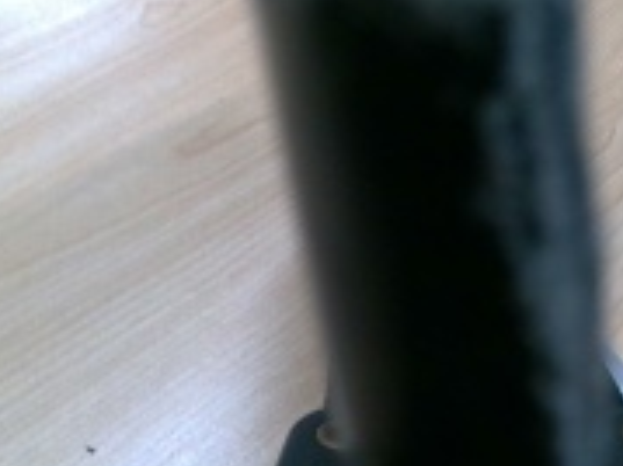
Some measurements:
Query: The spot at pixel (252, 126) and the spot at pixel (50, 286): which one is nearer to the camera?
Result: the spot at pixel (50, 286)
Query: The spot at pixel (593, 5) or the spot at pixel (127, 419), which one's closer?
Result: the spot at pixel (127, 419)
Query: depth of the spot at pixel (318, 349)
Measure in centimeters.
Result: 22.8 cm
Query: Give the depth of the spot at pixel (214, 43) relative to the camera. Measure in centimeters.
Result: 29.3 cm
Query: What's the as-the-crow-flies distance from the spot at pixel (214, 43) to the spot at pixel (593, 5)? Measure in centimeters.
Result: 18.5 cm
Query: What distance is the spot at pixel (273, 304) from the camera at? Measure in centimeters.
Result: 23.3 cm
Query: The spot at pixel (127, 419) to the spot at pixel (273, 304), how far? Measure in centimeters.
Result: 5.4 cm
